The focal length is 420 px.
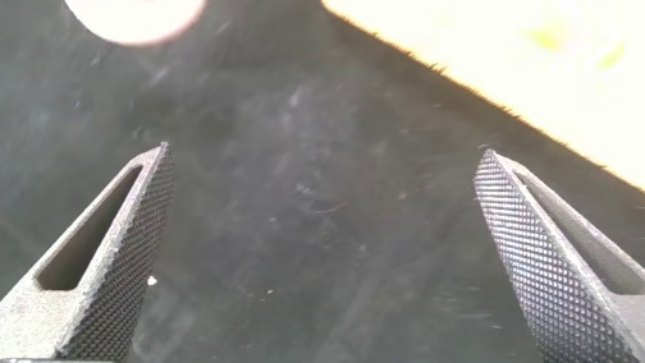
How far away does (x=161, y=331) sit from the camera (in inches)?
11.58

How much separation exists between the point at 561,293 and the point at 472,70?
258mm

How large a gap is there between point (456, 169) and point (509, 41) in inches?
3.78

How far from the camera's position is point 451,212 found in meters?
0.312

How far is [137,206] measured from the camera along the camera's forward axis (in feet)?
0.327

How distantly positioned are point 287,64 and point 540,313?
0.294 m

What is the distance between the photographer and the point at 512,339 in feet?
0.943

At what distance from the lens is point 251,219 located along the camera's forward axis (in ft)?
1.033

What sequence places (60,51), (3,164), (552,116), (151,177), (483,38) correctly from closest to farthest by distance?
1. (151,177)
2. (483,38)
3. (552,116)
4. (3,164)
5. (60,51)

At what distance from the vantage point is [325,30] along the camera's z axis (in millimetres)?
358

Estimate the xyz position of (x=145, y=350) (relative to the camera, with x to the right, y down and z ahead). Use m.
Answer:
(-0.128, 0.123, 0.291)

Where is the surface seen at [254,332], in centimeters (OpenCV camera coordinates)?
(-4.9, 10.8, 29.3)

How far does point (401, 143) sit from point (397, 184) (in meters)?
0.033

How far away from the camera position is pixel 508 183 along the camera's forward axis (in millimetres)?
116

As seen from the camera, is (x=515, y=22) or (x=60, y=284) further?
(x=515, y=22)

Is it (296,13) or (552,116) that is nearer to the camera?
(552,116)

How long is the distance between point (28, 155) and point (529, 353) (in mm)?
413

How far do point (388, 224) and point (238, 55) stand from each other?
0.190m

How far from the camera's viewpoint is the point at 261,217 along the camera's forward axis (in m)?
0.315

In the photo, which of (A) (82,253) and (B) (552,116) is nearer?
(A) (82,253)

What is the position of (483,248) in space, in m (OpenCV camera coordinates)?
(0.114, 0.048, 0.304)

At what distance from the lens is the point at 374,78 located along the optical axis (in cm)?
34.4

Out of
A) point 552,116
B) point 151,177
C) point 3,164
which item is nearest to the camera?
point 151,177
